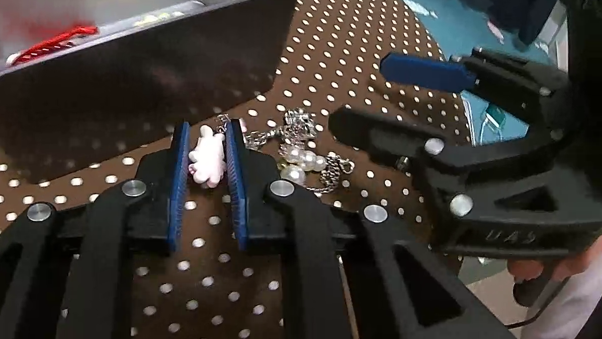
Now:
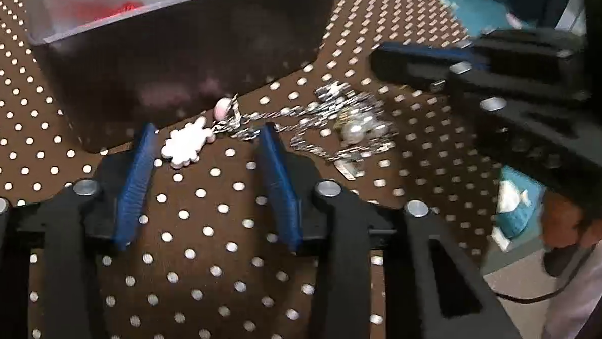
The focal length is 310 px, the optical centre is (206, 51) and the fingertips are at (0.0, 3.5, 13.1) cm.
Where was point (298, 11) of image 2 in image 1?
[252, 39]
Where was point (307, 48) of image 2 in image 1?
[262, 75]
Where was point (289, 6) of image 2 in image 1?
[243, 34]
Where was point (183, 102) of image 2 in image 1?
[125, 136]
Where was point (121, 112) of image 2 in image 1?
[59, 146]
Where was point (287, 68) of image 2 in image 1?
[239, 97]
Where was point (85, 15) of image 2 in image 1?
[31, 44]
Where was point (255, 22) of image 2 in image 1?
[205, 52]
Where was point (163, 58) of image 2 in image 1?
[102, 94]
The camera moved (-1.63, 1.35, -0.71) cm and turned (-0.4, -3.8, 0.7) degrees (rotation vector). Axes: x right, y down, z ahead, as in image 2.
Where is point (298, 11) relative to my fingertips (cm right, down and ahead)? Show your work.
In image 1: (252, 39)
Lens distortion: too large to triangulate
Estimated depth ≈ 13.7 cm
Right of the camera ≈ 4.3 cm
Down from the camera ≈ -1.8 cm
From the fingertips = (right, down, depth) - fingertips = (4.3, -1.8, 13.7) - (0.0, 3.5, 13.1) = (4.3, -5.3, 0.6) cm
Between the fingers? no
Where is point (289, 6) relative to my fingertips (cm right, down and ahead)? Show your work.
In image 1: (243, 34)
Lens distortion: too large to triangulate
Estimated depth ≈ 13.2 cm
Right of the camera ≈ 3.7 cm
Down from the camera ≈ -2.0 cm
From the fingertips = (right, down, depth) - fingertips = (3.7, -2.0, 13.2) - (0.0, 3.5, 13.1) = (3.7, -5.5, 0.1) cm
Between the fingers? no
